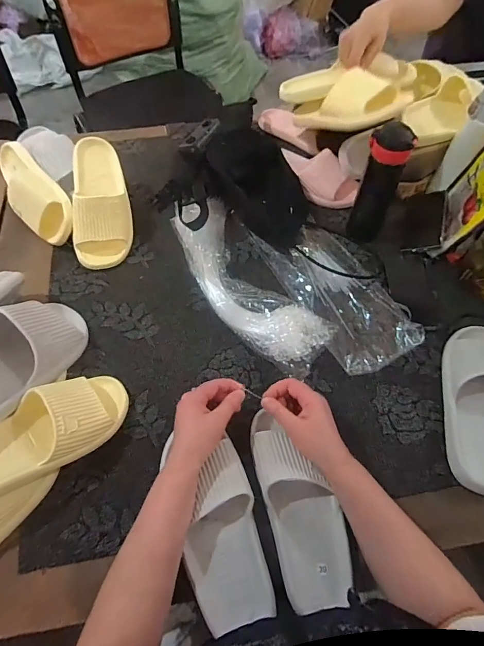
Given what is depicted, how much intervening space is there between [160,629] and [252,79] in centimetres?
266.7

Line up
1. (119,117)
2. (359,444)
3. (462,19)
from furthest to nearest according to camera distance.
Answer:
(119,117), (462,19), (359,444)

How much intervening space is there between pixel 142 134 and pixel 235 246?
0.432m

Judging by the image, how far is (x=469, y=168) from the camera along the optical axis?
74.2 cm

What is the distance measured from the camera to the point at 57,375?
1.863 ft

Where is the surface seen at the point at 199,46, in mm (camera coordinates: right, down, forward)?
(-195, -1256, 1769)

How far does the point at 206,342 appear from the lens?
2.142 feet

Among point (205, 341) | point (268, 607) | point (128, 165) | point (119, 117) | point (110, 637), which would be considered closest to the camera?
point (110, 637)

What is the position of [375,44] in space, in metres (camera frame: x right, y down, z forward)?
(0.248, -0.518, 0.723)

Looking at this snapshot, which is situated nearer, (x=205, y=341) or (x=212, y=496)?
(x=212, y=496)

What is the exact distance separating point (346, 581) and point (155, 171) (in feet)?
2.784

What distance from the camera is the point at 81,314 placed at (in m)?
0.671

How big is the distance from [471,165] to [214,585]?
2.683 feet

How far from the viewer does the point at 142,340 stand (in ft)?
2.169

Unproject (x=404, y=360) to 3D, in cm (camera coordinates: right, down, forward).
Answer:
(26.5, 6.1, 63.3)

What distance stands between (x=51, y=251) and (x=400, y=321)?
669 mm

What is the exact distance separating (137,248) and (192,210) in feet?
0.437

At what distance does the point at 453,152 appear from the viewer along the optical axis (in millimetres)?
759

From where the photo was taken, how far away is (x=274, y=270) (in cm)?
73.4

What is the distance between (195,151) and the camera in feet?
2.402

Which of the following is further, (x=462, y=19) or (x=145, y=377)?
(x=462, y=19)

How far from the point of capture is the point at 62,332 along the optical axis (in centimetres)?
58.6

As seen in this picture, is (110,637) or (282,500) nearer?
(110,637)
